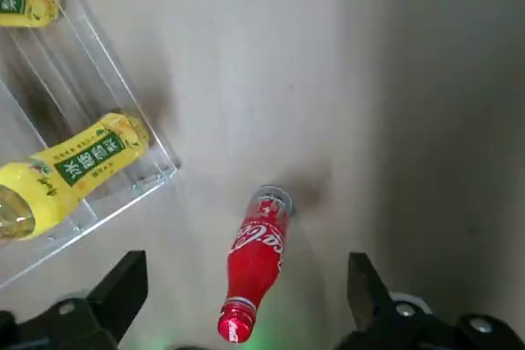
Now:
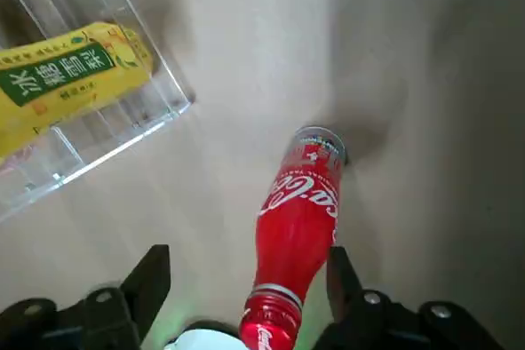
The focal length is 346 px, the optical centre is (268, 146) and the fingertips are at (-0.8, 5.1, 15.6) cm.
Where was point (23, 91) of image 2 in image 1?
[72, 175]
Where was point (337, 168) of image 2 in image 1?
[283, 217]
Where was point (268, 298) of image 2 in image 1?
[235, 304]
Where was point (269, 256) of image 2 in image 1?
[236, 279]
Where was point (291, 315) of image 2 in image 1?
[249, 315]
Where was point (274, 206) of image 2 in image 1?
[239, 247]
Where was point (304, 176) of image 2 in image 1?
[259, 225]
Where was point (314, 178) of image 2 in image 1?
[266, 226]
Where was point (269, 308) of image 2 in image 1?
[235, 310]
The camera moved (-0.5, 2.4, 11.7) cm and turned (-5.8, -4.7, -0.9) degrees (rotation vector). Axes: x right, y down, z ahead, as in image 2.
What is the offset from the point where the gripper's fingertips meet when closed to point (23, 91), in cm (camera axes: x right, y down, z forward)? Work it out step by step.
In image 1: (72, 175)
Lens distortion: small
Corrected for the turn = (72, 175) rotated by (5.8, 4.7, 0.9) degrees = (108, 137)
Disparity in x = 108 - 23 = 85 px
Pixels from centre = 108 - 268 = -160 px
Depth = (focal length × move right - pixels from centre × move ahead) / disparity = (346 × (-0.5) - (-160) × 11.7) / 85 = (-173 - (-1872)) / 85 = 1699 / 85 = 20.0 cm
Right of the camera = (x - centre x) × depth / focal length = (23 - 268) × 20.0 / 346 = -14.2 cm
Down from the camera = (y - centre y) × depth / focal length = (91 - 146) × 20.0 / 346 = -3.2 cm
Offset = (right, down, depth) - fingertips = (-14.2, -3.2, 20.0) - (-0.8, 5.1, 15.6) = (-13.4, -8.3, 4.4) cm
Between the fingers? no
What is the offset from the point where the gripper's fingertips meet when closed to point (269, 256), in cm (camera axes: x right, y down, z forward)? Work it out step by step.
In image 1: (236, 279)
Lens distortion: small, but the shift is too small to rely on once the turn is undone
Depth ≈ 19.4 cm
Right of the camera = (x - centre x) × depth / focal length = (269 - 268) × 19.4 / 346 = 0.1 cm
Down from the camera = (y - centre y) × depth / focal length = (256 - 146) × 19.4 / 346 = 6.2 cm
Offset = (right, down, depth) - fingertips = (0.1, 6.2, 19.4) - (-0.8, 5.1, 15.6) = (0.9, 1.1, 3.8) cm
Between the fingers? no
